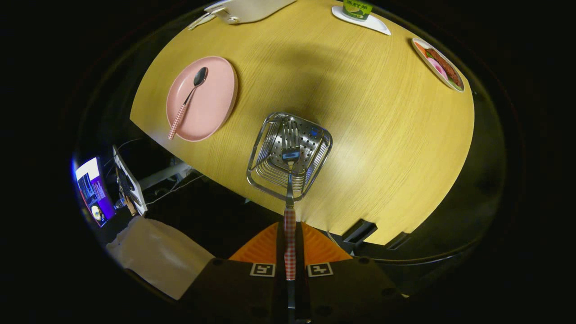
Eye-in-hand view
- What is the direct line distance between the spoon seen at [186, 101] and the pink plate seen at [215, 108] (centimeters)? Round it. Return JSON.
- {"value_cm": 8}
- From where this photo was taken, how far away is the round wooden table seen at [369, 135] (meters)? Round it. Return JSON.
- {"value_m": 0.22}
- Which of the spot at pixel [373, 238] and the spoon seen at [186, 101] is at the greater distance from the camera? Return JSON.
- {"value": "spot at pixel [373, 238]"}
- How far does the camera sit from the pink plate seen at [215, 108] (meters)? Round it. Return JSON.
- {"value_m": 0.24}
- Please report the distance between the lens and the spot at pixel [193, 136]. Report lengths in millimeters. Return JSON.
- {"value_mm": 258}
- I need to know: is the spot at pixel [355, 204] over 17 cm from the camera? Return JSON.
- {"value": true}
